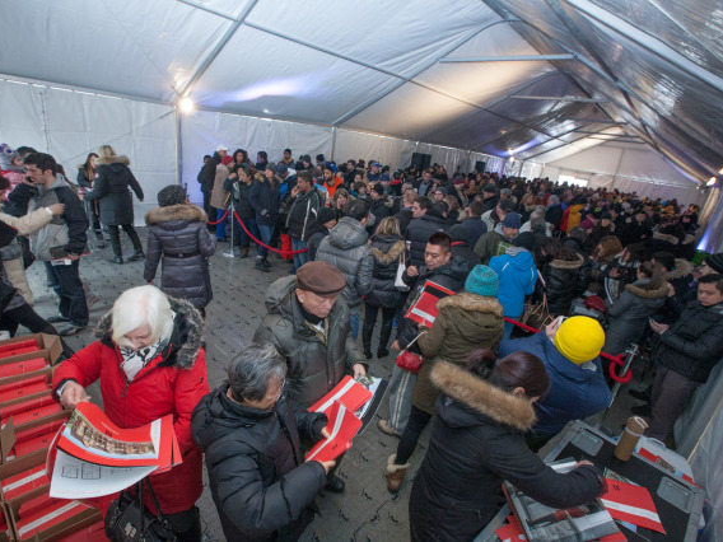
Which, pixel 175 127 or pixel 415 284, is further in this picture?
pixel 175 127

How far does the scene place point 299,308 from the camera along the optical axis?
2004 millimetres

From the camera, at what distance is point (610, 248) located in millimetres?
4823

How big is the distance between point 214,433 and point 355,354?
3.91 ft

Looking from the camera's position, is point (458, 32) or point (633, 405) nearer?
point (633, 405)

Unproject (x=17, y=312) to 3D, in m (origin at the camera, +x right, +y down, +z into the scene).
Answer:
(-2.92, 0.35, 2.96)

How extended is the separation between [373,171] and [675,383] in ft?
27.0

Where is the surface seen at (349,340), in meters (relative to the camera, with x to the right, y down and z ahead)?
(-0.08, 0.47, 2.40)

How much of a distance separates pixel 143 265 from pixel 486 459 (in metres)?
6.52

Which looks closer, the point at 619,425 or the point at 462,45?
the point at 619,425

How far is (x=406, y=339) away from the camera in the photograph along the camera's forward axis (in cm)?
307

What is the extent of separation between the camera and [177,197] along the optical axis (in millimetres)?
3482

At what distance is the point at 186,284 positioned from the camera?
146 inches

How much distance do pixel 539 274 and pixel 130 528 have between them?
4.20 metres

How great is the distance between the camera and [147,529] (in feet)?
5.05

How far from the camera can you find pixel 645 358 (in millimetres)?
5364

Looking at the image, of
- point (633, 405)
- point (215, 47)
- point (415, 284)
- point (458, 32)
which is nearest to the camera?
point (415, 284)

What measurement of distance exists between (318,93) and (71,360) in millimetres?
8890

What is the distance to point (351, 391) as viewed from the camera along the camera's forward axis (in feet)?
6.28

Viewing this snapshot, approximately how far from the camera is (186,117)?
8486 millimetres

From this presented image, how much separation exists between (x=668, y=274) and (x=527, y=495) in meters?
4.65

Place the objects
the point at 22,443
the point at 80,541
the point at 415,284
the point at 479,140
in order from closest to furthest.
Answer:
the point at 80,541, the point at 22,443, the point at 415,284, the point at 479,140

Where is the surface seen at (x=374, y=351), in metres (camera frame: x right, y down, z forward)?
(0.18, 1.07, 4.66)
